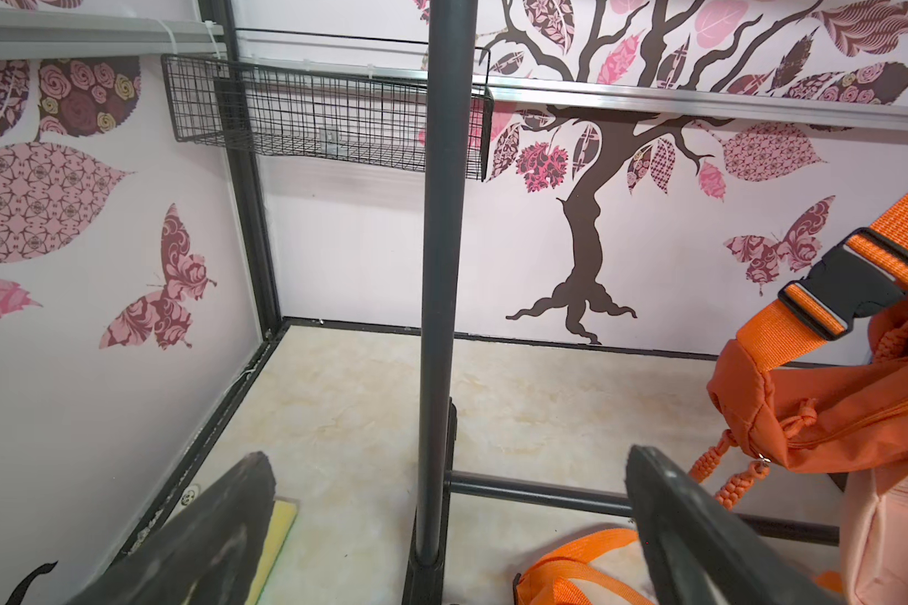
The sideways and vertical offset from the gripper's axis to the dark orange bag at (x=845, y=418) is 10.2 inches to the right and 4.0 inches down.
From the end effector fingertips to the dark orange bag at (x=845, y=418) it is 11.7 inches.
